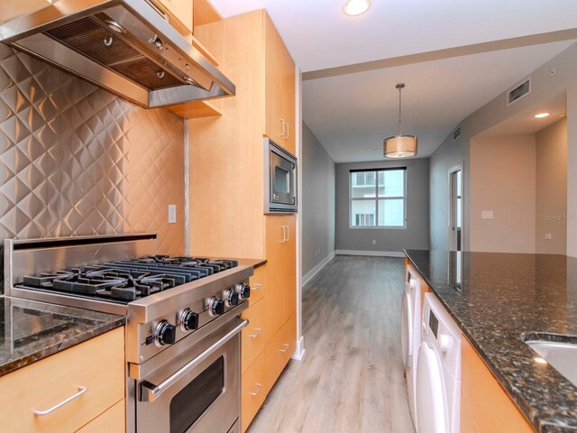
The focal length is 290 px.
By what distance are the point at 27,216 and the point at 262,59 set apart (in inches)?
56.2

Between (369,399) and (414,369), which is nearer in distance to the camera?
(414,369)

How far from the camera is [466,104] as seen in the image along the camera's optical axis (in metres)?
3.86

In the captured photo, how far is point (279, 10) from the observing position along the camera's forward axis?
5.72 feet

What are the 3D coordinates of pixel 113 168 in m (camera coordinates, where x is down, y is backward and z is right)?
(-0.24, -1.44, -0.88)

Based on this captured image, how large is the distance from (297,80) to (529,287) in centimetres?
210

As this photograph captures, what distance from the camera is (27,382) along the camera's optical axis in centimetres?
58

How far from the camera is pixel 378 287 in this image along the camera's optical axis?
14.9 ft

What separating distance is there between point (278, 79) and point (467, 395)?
6.33 ft

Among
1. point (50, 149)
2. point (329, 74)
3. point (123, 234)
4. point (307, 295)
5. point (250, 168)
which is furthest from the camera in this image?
point (307, 295)

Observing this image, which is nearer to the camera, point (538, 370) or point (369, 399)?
point (538, 370)

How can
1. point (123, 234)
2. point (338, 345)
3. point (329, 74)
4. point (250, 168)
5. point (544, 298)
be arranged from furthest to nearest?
1. point (329, 74)
2. point (338, 345)
3. point (250, 168)
4. point (123, 234)
5. point (544, 298)

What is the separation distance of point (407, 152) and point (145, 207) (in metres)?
2.85

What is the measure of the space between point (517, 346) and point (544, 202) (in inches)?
175

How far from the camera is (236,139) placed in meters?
1.78

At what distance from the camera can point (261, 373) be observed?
1610 millimetres

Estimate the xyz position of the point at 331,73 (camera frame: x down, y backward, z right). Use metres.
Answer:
(-1.49, -2.99, 0.45)

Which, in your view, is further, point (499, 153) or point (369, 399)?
point (499, 153)

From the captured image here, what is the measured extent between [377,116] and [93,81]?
3.92m

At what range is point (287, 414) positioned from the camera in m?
1.66

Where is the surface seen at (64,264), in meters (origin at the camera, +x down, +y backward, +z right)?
(0.20, -1.20, -0.94)

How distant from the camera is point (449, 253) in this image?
212 centimetres

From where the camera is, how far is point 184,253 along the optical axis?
1.89 metres
